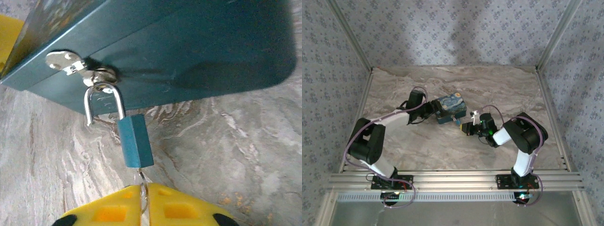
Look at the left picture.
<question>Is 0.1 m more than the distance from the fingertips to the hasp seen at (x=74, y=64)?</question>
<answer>yes</answer>
